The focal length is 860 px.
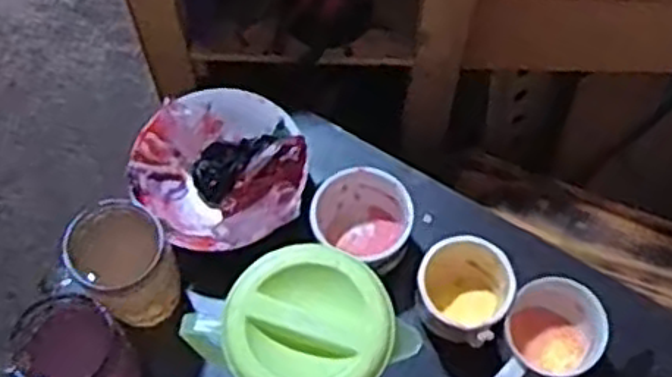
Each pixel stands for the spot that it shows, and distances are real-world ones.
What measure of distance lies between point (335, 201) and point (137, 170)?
179 millimetres

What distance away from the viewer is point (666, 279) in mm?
863

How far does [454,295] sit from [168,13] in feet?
1.27

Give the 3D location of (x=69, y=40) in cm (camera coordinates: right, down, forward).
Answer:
(-54.3, -30.2, 175.1)

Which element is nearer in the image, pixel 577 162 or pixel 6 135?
pixel 577 162

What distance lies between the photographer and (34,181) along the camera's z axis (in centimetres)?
164.4

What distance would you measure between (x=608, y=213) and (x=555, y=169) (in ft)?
0.53

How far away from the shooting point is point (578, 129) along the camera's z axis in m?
1.03

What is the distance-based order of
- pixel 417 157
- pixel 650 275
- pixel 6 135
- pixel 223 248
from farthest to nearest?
pixel 6 135, pixel 417 157, pixel 650 275, pixel 223 248

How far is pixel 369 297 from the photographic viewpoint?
55.7 cm

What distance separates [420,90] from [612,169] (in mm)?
398

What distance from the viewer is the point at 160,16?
842mm

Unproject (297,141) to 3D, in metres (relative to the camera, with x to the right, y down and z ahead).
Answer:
(-0.034, -0.041, 0.755)

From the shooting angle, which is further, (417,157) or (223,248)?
(417,157)

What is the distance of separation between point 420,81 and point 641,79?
0.27 m

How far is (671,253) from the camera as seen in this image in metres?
0.88

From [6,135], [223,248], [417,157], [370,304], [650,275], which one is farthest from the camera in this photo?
[6,135]

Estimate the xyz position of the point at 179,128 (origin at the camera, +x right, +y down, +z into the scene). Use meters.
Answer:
(-0.142, -0.055, 0.780)

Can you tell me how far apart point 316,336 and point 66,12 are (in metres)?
1.40

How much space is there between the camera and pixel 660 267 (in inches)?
34.32

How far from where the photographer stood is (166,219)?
0.77 metres

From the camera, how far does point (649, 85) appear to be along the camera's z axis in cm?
99.3

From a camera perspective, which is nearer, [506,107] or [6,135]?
[506,107]
